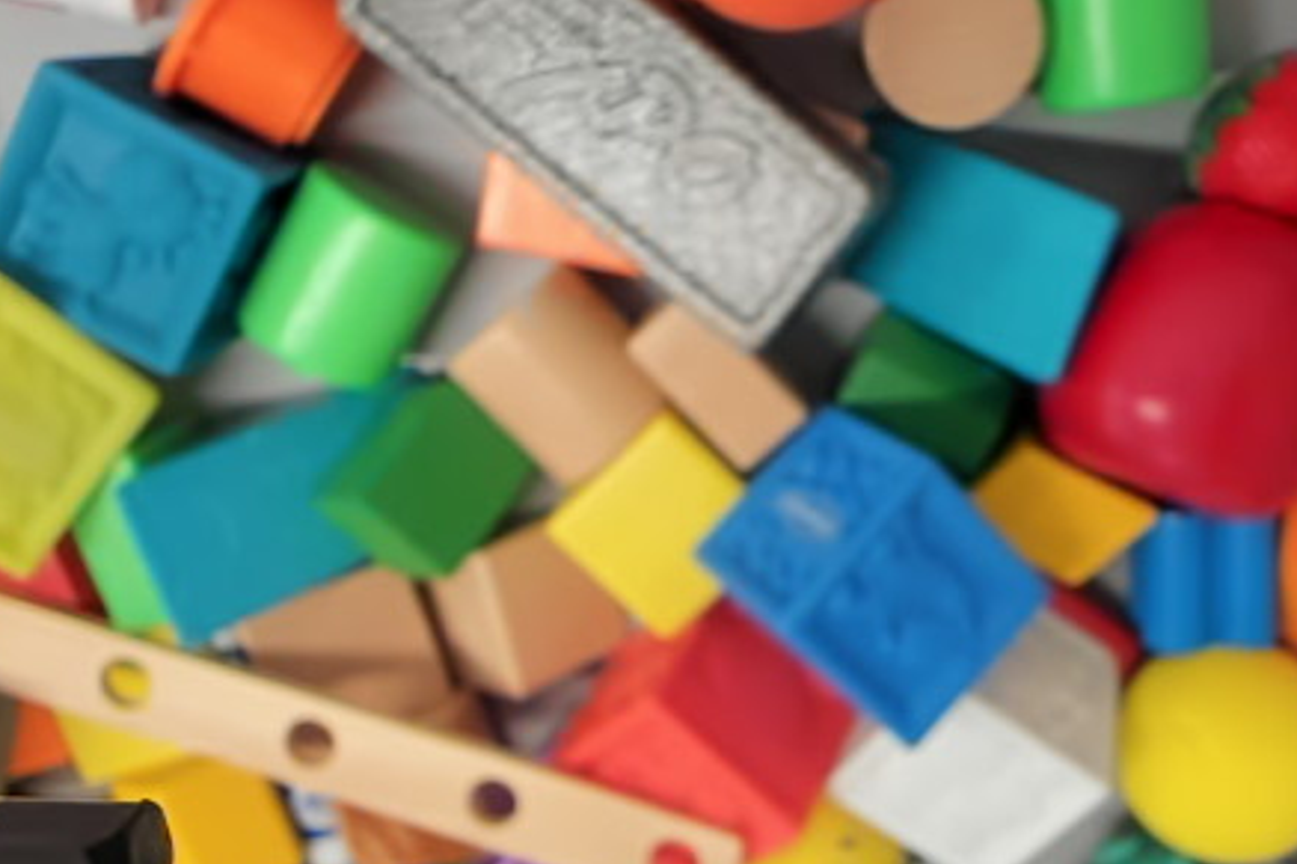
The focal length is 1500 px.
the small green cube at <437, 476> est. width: 5cm
